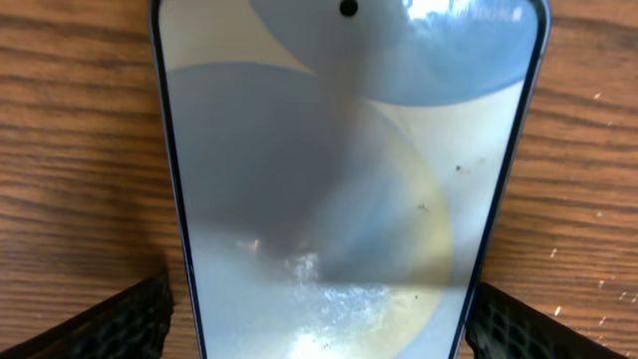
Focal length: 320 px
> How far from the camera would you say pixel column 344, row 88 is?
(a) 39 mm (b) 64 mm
(b) 64 mm
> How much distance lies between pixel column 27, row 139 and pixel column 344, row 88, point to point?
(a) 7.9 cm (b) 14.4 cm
(a) 7.9 cm
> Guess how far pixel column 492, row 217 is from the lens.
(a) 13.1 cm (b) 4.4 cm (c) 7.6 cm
(c) 7.6 cm
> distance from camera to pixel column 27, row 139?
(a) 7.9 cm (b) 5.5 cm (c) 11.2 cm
(a) 7.9 cm
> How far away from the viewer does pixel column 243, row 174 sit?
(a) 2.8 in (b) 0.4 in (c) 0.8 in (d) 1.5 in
(a) 2.8 in
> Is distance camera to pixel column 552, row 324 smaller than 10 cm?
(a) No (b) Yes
(b) Yes
